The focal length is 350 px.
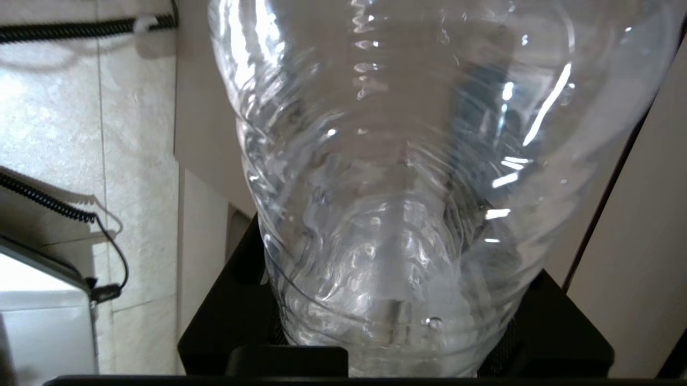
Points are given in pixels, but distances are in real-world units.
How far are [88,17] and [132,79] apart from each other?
11.2 cm

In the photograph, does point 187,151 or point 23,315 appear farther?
point 187,151

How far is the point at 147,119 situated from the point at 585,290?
0.756 metres

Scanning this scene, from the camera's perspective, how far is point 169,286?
0.861 metres

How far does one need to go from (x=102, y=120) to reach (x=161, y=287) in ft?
1.358

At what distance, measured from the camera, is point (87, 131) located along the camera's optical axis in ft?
2.110

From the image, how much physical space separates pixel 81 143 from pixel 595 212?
2.559ft

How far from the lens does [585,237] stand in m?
0.214

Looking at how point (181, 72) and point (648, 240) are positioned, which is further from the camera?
point (181, 72)

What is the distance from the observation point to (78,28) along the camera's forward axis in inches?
22.74

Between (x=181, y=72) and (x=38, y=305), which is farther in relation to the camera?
(x=181, y=72)

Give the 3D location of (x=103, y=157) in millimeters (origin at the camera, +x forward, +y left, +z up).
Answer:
(674, 465, 78)

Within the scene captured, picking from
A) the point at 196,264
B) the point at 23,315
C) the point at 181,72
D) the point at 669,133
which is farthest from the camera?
the point at 196,264

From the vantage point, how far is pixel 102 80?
629 mm

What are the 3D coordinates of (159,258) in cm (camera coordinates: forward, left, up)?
(81.9, 43.3, -14.4)

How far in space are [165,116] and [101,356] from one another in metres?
0.589

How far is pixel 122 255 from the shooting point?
2.495 feet

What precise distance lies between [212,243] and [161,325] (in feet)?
0.841

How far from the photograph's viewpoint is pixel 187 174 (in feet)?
2.472

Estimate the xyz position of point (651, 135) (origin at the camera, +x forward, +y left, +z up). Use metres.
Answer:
(0.182, -0.162, 0.032)

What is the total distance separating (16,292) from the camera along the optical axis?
458 mm

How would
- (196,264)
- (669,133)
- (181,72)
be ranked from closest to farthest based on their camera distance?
(669,133) → (181,72) → (196,264)

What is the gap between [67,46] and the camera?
23.02 inches
